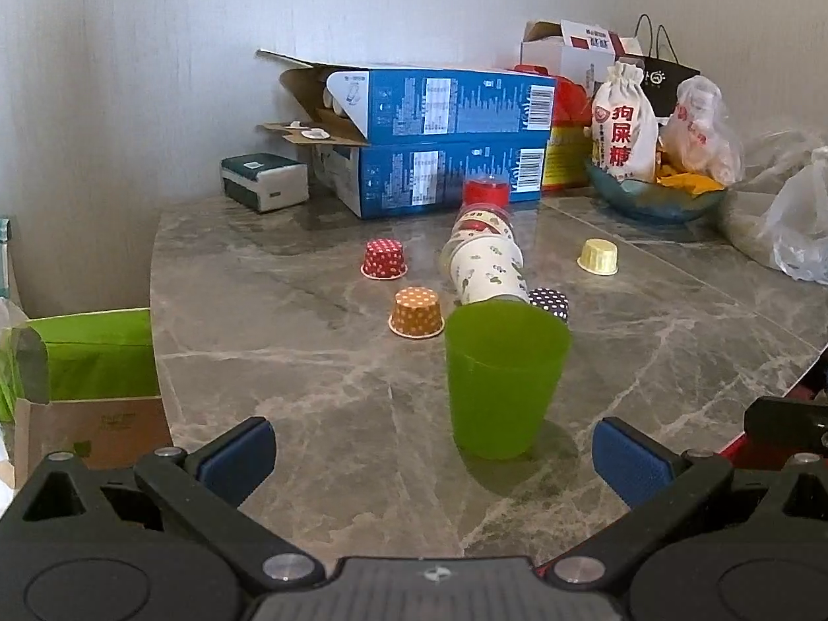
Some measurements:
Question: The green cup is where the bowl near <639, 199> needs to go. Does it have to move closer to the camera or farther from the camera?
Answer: closer

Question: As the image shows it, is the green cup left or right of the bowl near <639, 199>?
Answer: left

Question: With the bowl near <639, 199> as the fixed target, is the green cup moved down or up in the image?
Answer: up

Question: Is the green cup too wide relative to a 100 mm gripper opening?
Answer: Nope.

